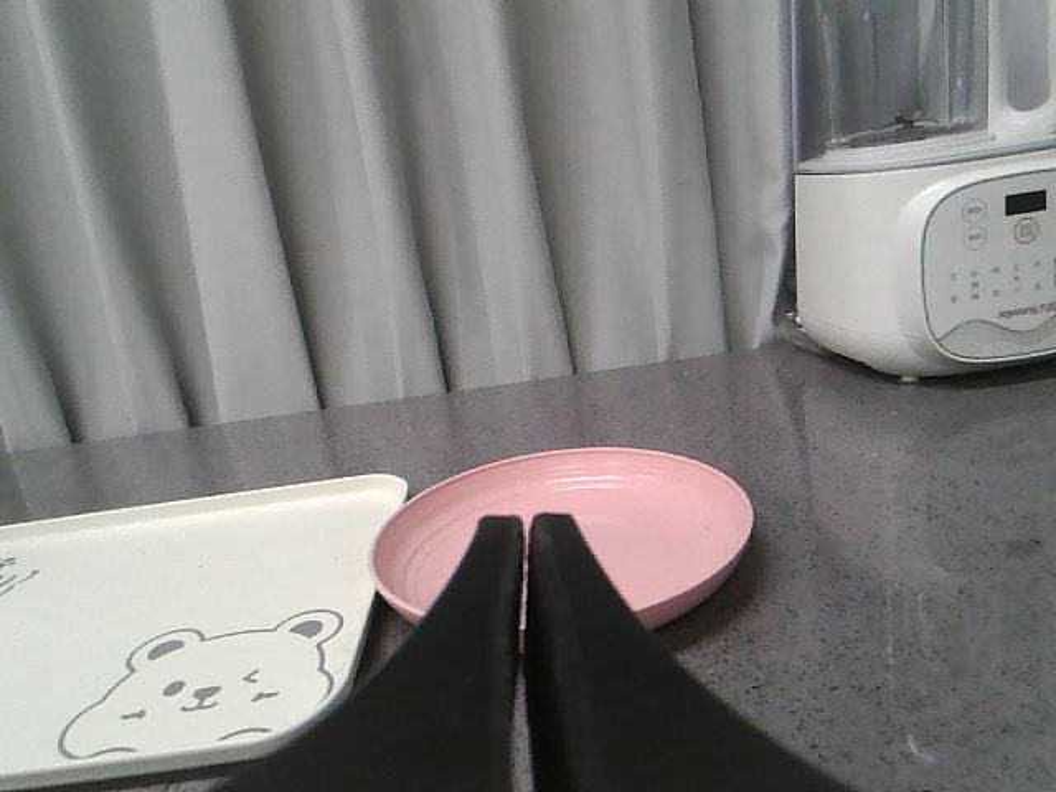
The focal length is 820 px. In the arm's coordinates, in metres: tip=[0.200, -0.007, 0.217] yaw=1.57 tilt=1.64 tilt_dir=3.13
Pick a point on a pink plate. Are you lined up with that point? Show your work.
Pink plate: pixel (652, 525)
Spot straight below the gripper: below the image
Offset right in the image ≈ 0.049 m
Offset up in the image ≈ 0.299 m
Image right, in the arm's axes = (cos(yaw), sin(yaw)) = (cos(1.57), sin(1.57)) = (0.001, 1.000)
Image up, in the arm's axes = (-sin(yaw), cos(yaw)) = (-1.000, 0.001)
Move = offset right * image right + offset up * image up = 0.049 * (0.001, 1.000) + 0.299 * (-1.000, 0.001) = (-0.299, 0.049) m
Goal = tip + move = (0.200, -0.007) + (-0.299, 0.049) = (-0.099, 0.042) m
Length of the move = sqrt((-0.299)^2 + 0.049^2) = 0.303 m
Lined up (within 0.02 m)? 0.303 >= 0.02, so no
